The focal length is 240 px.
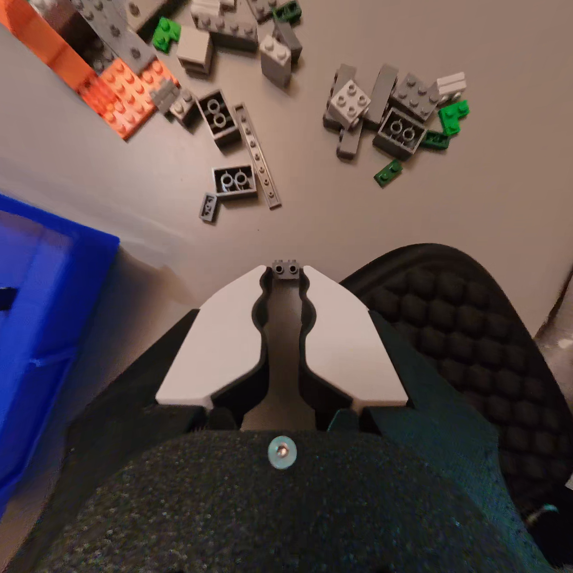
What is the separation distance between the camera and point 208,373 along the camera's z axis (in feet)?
0.226

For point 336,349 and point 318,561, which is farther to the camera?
point 336,349

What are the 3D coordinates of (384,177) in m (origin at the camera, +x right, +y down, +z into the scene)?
(0.059, -0.066, 0.146)

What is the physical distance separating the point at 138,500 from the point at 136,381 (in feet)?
0.100

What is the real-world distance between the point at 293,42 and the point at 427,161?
0.104 m

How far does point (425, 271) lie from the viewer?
0.135m

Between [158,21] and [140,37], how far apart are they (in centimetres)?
1.7

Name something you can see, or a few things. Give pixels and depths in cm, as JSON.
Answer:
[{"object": "blue bin", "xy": [46, 310], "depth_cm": 10.3}, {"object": "small dark grey brick", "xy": [285, 271], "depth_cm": 14.4}]

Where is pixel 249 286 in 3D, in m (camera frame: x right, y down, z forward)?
(-0.017, 0.000, 0.107)

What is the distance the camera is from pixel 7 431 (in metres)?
0.109

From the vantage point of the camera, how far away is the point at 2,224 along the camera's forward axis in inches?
5.84

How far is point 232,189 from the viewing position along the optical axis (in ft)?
0.468

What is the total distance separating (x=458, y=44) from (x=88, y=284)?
9.87 inches

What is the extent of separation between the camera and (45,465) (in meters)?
0.157

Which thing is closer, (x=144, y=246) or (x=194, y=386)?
(x=194, y=386)

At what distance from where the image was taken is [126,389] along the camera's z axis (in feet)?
0.211

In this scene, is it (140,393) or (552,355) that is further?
(552,355)

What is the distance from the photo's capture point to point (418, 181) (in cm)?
15.0
